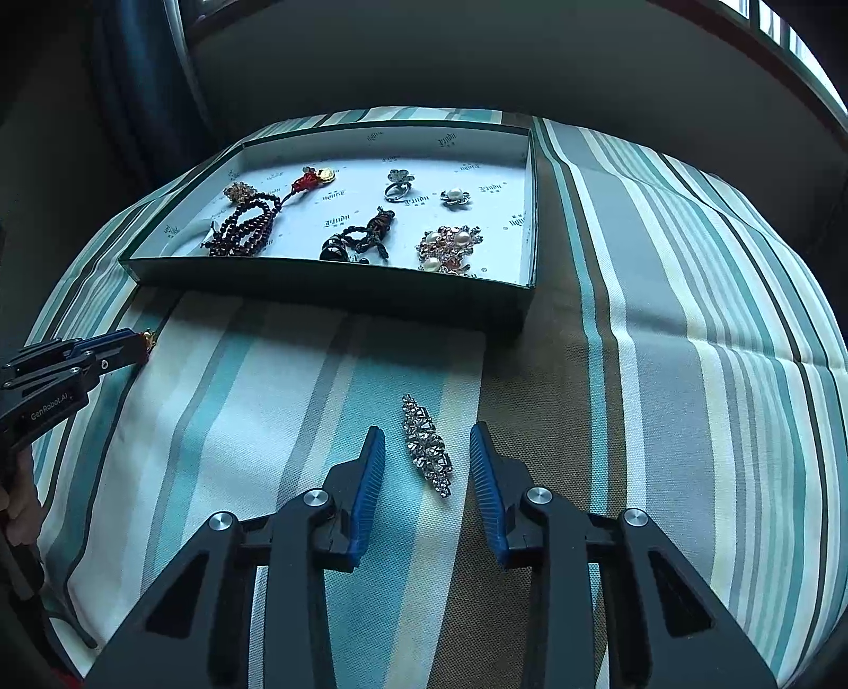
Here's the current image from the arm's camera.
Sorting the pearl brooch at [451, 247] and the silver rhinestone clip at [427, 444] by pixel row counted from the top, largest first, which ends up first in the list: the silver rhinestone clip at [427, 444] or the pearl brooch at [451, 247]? the silver rhinestone clip
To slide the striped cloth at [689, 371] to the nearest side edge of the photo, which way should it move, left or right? right
